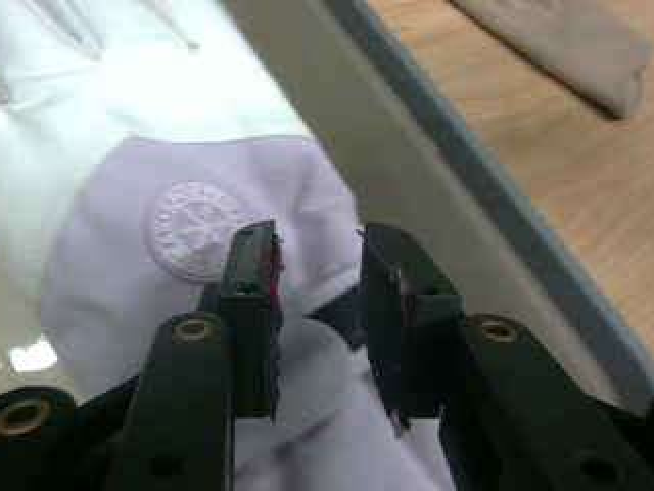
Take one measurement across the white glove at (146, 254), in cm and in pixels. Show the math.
Real span ≈ 8.9 cm
Endpoints: (40, 324), (318, 143)
Apparent span = √((318 − 40)² + (324 − 143)²) = 332 px
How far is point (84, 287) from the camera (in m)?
0.101
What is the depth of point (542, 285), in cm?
12.3
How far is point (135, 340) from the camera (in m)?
0.100
